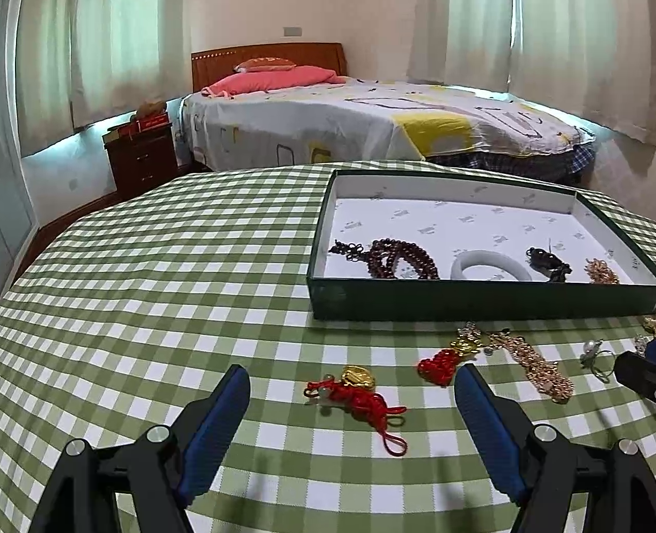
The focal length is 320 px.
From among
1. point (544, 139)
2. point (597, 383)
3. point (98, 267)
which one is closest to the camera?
point (597, 383)

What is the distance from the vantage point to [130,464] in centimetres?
5.6

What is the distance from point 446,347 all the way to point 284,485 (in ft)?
0.41

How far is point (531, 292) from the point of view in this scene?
0.18 meters

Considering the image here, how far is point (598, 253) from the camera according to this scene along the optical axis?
10.45 inches

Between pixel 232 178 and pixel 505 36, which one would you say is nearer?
pixel 232 178

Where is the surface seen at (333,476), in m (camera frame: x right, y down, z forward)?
(0.001, 0.097, 0.124)

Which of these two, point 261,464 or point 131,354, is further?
point 131,354

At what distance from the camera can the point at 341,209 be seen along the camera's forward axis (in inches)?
13.73

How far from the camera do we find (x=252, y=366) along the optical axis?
0.597ft

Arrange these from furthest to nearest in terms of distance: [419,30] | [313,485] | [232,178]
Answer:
[419,30], [232,178], [313,485]

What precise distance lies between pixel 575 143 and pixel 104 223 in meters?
1.68

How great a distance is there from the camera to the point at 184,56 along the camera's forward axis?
173.1 centimetres

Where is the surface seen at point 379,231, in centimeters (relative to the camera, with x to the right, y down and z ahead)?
(5.0, -3.4, 30.5)

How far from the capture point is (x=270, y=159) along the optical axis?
95.1 cm

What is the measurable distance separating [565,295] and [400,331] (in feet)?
0.41

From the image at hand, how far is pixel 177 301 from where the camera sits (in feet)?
0.78

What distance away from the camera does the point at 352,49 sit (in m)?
2.40

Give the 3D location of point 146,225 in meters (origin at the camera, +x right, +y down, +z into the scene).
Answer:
(-0.237, -0.056, 0.365)

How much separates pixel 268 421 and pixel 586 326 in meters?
0.24

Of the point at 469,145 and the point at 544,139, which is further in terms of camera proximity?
the point at 544,139

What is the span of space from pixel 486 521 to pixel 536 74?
1.94 m

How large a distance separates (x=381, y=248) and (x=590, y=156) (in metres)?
1.52
